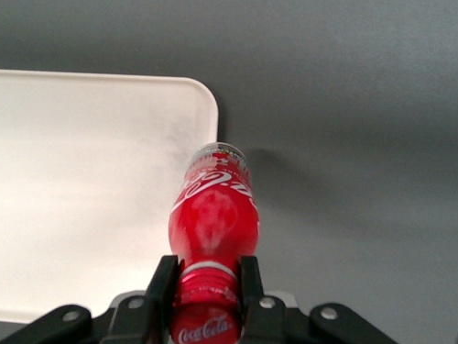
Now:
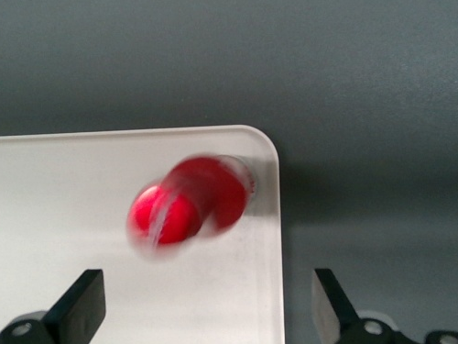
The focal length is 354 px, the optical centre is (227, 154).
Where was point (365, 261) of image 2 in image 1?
[285, 209]
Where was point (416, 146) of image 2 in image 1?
[340, 112]
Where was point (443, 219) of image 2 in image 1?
[355, 178]
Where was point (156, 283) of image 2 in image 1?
[101, 214]
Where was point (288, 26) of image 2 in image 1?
out of view
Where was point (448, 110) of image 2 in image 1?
[371, 83]
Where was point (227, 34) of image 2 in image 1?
out of view
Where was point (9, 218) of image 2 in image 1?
out of view
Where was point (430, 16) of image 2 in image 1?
out of view
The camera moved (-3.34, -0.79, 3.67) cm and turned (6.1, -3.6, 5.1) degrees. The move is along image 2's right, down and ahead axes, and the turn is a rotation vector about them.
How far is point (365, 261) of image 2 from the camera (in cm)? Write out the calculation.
In image 1: (285, 209)
Lens distortion: small
Without the rotation = (285, 209) rotated by (-6.1, 3.6, -5.1) degrees = (316, 243)
Parallax in x = 316 - 365 = -49 px
Pixels from centre = 316 - 227 = 89 px
Depth = (focal length × move right - pixels from centre × move ahead) / parallax = (354 × (-3.34) - 89 × 3.67) / (-49) = (-1182.36 - 326.63) / (-49) = -1508.99 / (-49) = 30.8 cm
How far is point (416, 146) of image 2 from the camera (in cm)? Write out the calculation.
In image 1: (340, 112)
Lens distortion: small
Without the rotation = (340, 112) rotated by (-6.1, 3.6, -5.1) degrees = (361, 138)
Parallax in x = 361 - 416 = -55 px
Pixels from centre = 361 - 227 = 134 px
Depth = (focal length × move right - pixels from centre × move ahead) / parallax = (354 × (-3.34) - 134 × 3.67) / (-55) = (-1182.36 - 491.78) / (-55) = -1674.14 / (-55) = 30.4 cm
